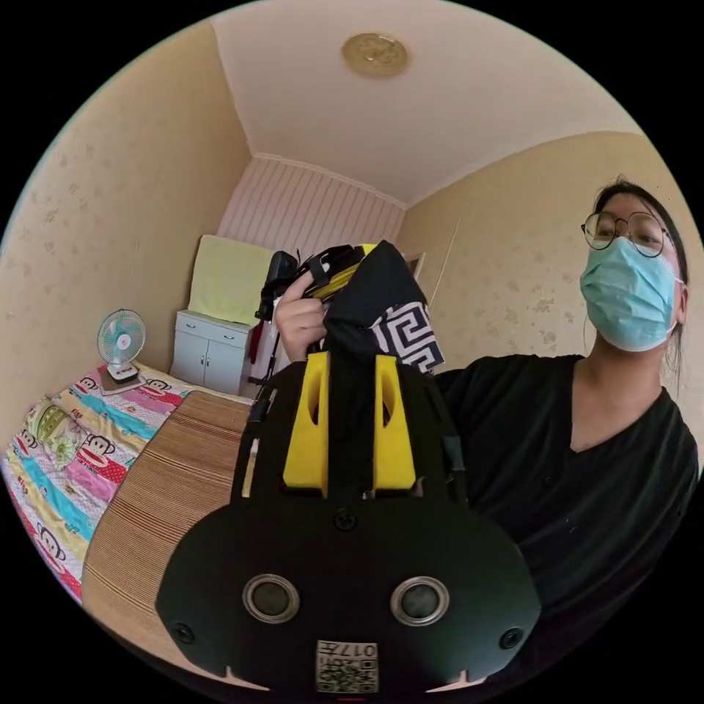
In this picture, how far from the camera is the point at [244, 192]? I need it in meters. 2.037 meters
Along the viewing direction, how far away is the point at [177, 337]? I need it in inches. 69.3 inches
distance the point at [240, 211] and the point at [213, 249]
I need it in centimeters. 81.5 centimeters
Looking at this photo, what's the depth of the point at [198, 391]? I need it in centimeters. 110.4 centimeters
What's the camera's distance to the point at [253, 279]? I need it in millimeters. 2018 millimeters
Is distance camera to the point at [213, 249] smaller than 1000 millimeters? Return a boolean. False
